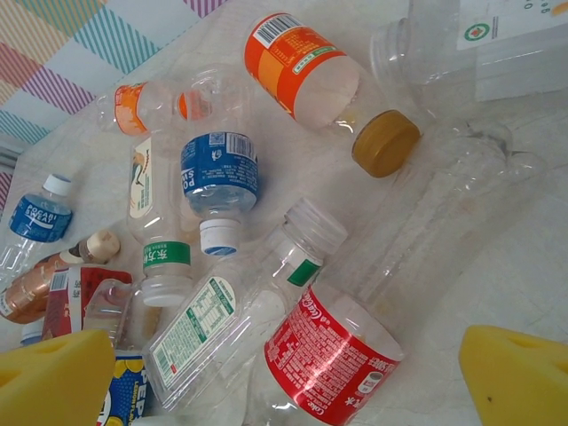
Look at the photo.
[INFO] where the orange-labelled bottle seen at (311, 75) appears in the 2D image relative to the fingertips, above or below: Above.
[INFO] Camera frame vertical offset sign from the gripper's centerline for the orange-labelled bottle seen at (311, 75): Up.
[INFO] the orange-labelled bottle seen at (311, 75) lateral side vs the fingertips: Right.
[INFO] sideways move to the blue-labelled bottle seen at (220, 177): 4.6 cm left.
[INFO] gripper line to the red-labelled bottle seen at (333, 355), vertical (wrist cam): 6.1 cm down.
